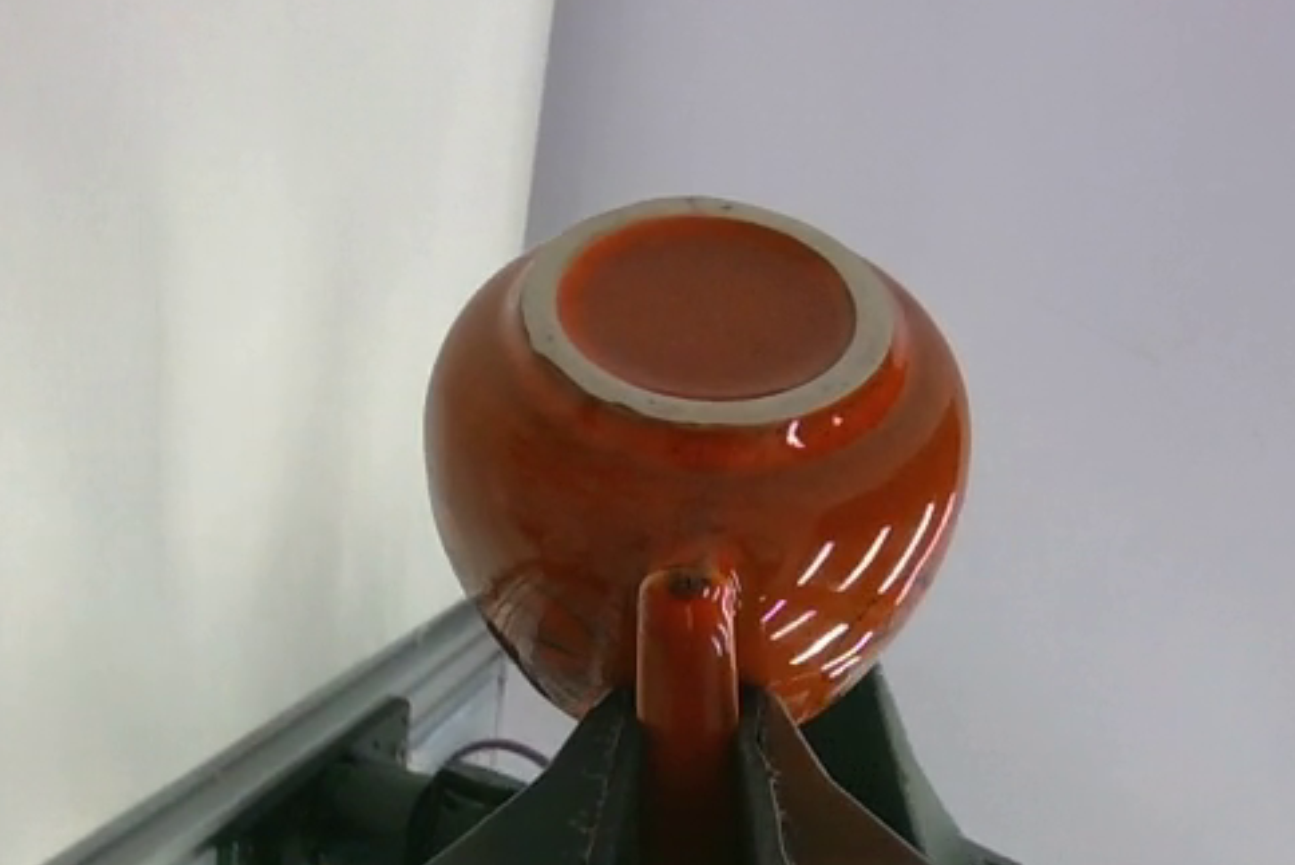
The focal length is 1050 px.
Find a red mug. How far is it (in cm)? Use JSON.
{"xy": [702, 429], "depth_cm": 13.4}
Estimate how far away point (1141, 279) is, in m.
0.726
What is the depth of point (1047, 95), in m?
0.713
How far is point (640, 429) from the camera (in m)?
0.135
